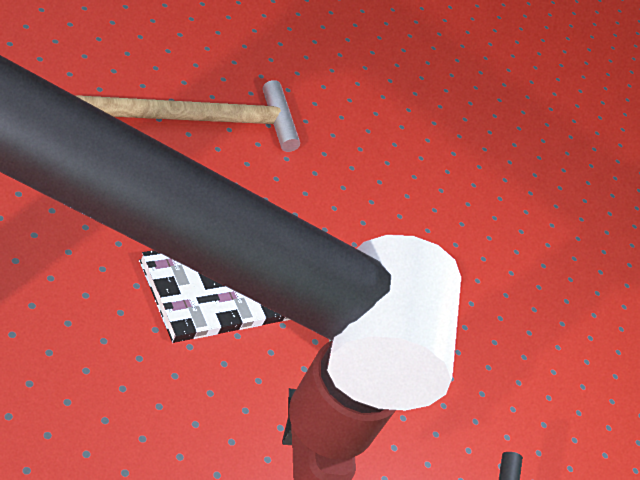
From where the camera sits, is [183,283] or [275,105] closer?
[183,283]

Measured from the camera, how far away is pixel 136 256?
4.015 feet

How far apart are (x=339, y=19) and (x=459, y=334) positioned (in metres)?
0.587

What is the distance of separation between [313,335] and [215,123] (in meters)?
0.344

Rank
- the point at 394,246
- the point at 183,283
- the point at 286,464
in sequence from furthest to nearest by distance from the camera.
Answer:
the point at 183,283
the point at 286,464
the point at 394,246

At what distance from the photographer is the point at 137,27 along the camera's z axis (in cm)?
146.7

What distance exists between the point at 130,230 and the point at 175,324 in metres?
0.552

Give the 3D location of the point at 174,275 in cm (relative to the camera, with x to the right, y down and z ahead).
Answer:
(-17.0, 4.1, 120.6)

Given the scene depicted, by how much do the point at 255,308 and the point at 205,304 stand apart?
0.061m

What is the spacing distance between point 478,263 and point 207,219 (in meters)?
0.848

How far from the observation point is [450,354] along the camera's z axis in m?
0.665

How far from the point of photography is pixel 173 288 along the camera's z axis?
1.195m

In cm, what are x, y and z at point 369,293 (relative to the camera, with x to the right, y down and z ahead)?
(3.2, 3.4, 65.9)

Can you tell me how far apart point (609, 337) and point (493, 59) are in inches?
21.37

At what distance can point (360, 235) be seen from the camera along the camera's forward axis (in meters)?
1.374

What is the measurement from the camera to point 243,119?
4.619ft

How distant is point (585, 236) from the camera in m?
1.535

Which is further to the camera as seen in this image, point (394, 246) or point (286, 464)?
point (286, 464)

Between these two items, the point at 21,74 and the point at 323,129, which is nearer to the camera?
the point at 21,74

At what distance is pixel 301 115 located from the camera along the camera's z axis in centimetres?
147.6

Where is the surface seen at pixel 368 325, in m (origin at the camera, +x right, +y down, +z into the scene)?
(0.030, 0.054, 0.650)

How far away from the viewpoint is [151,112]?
1.349 m

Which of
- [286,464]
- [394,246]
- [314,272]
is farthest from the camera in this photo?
[286,464]
